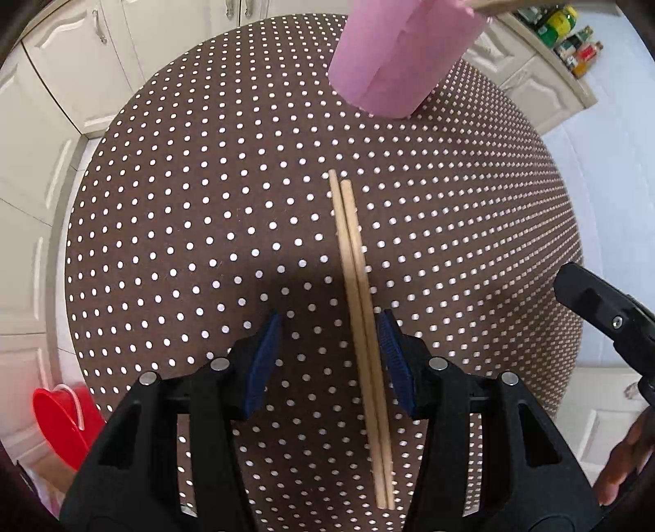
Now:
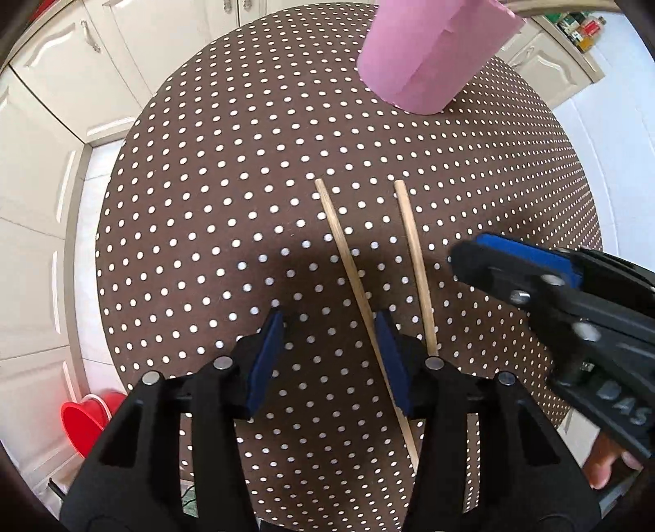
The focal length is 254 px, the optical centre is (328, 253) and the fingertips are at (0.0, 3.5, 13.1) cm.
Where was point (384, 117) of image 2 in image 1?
[347, 119]
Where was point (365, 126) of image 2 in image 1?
[326, 126]
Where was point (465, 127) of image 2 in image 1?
[435, 134]
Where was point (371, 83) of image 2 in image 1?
[337, 87]
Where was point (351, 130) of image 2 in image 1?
[311, 129]
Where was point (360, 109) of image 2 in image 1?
[323, 110]
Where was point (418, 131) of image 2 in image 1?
[381, 134]
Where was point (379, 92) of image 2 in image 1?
[345, 95]
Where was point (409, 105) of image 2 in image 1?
[374, 108]
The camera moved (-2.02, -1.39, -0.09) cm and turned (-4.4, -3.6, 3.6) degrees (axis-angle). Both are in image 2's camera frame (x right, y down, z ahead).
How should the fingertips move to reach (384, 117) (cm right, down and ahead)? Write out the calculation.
In image 1: (347, 119)
Lens distortion: too large to triangulate
Depth ~ 14.3 cm
Right of the camera ~ 3.6 cm
Down from the camera ~ -8.7 cm
From the fingertips = (right, down, depth) - fingertips = (3.6, -8.7, 14.3) - (0.0, 3.5, 13.1) = (3.6, -12.2, 1.2) cm
Between the fingers? no
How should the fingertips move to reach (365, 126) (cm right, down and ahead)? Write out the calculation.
In image 1: (326, 126)
Lens distortion: too large to triangulate
Depth ~ 14.0 cm
Right of the camera ~ 2.2 cm
Down from the camera ~ -7.8 cm
From the fingertips = (right, down, depth) - fingertips = (2.2, -7.8, 14.0) - (0.0, 3.5, 13.1) = (2.2, -11.3, 0.9) cm
Between the fingers? no
